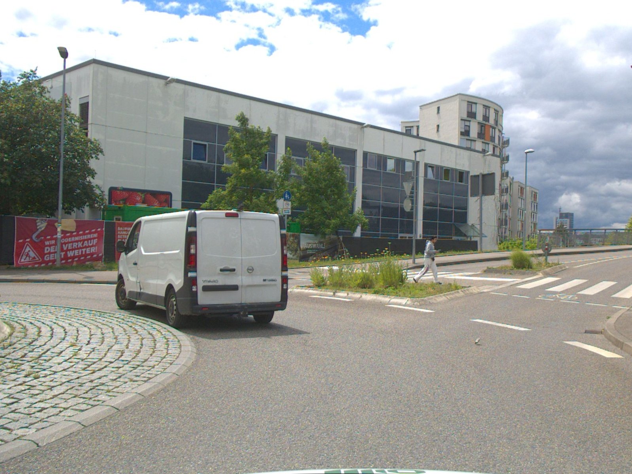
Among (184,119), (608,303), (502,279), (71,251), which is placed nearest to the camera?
(608,303)

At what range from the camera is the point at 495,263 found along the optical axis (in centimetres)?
2996

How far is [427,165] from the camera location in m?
55.5

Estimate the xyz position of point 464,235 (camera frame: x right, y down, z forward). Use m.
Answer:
(13.61, -0.16, 57.84)

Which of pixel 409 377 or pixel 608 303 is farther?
pixel 608 303

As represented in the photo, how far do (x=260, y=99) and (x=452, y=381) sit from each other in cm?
3677

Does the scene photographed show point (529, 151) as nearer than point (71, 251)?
No

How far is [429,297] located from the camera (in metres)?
15.5

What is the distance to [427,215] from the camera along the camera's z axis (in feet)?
183

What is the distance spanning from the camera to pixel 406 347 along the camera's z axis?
9.17 m

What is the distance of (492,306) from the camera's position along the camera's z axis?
48.6 feet

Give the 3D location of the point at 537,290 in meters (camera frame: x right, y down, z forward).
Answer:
(6.46, 1.50, 18.34)

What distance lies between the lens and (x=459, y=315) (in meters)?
13.1

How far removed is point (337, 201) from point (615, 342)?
1125 inches

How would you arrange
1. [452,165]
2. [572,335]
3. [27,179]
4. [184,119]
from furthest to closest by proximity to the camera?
[452,165]
[184,119]
[27,179]
[572,335]

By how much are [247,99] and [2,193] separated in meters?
17.8

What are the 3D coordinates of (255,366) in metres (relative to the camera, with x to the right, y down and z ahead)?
(-0.71, 1.46, 7.56)

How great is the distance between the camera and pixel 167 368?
7.25 metres

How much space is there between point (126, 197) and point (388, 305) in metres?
24.2

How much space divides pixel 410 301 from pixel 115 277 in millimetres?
11809

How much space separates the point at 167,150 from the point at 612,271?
81.1ft

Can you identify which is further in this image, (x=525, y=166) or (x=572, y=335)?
(x=525, y=166)

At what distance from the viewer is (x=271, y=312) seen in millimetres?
10591
